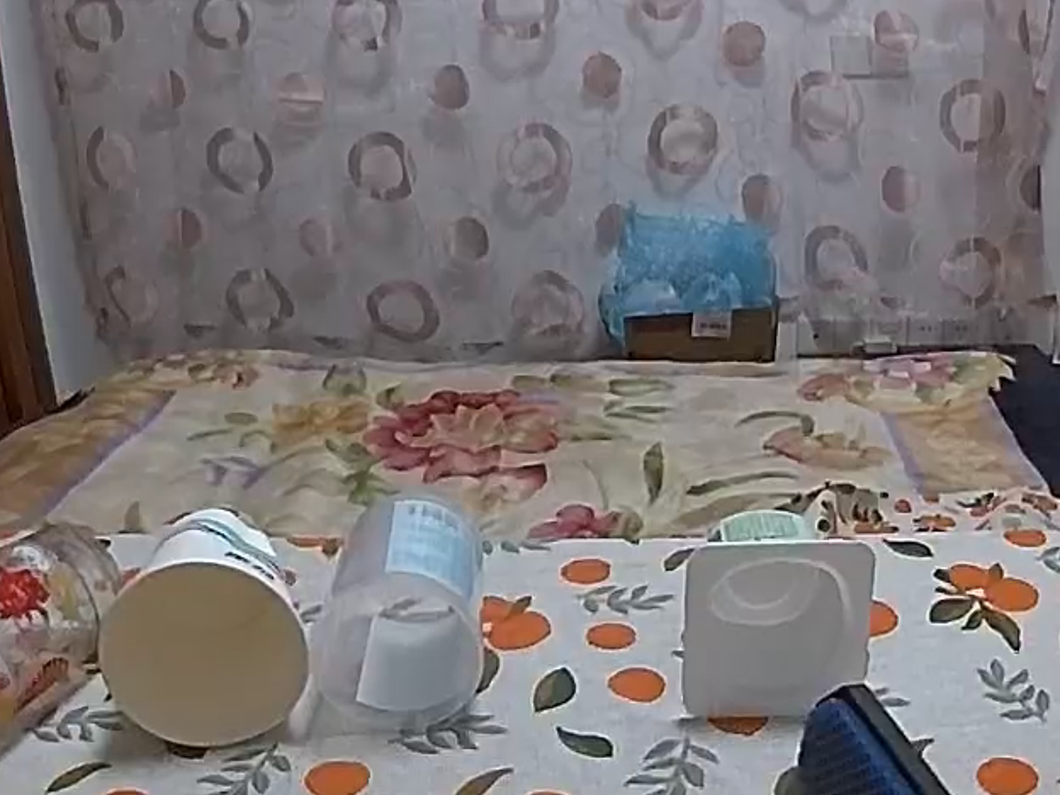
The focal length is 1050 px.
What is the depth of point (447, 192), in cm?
221.2
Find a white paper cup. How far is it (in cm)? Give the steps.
Location: (206, 631)
Opposite edges: (137, 578), (295, 704)
Apparent span = √((295 - 137)² + (704 - 578)²) = 202 px
Physical span ≈ 6.9 cm
Distance = focal length · physical span / apparent span = 1050 · 6.9 / 202 = 35.9 cm
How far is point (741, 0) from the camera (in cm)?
193.1
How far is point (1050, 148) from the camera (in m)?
1.843
